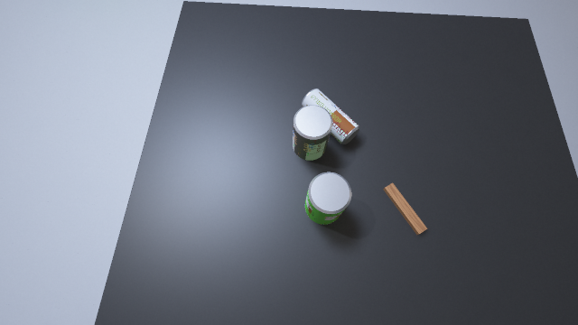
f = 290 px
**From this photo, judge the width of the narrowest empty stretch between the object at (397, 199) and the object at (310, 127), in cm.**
14.4

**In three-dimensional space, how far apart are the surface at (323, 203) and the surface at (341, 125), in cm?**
19.5

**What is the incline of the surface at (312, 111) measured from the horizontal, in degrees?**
0

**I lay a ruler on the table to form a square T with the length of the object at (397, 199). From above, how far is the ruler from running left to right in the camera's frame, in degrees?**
31

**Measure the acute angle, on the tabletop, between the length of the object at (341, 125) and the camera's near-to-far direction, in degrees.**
42

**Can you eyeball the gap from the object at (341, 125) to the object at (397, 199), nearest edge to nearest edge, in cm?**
12.2

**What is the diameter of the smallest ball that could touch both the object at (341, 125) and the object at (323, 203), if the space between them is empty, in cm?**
10.1

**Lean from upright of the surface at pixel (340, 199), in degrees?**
90

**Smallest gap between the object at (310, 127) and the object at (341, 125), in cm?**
0.9

